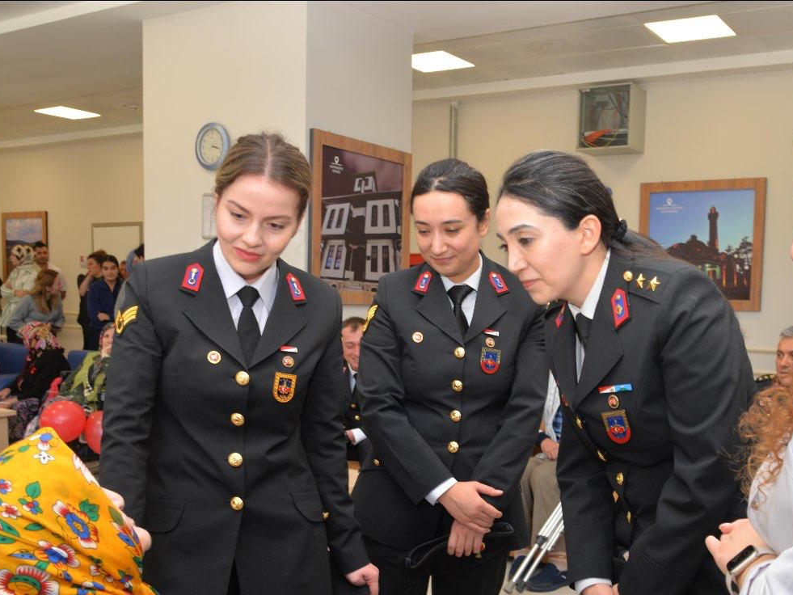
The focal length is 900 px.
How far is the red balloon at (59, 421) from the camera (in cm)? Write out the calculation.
Edges: (44, 407), (84, 430)
Physical span ≈ 31.5 cm
Apparent span = √((84 - 44)² + (430 - 407)²) = 46 px
Distance = focal length · physical span / apparent span = 900 · 31.5 / 46 = 616.3 cm
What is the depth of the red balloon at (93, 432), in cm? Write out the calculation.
Edges: (97, 410), (92, 452)
Physical span ≈ 28.5 cm
Apparent span = √((97 - 92)² + (452 - 410)²) = 42 px
Distance = focal length · physical span / apparent span = 900 · 28.5 / 42 = 610.7 cm
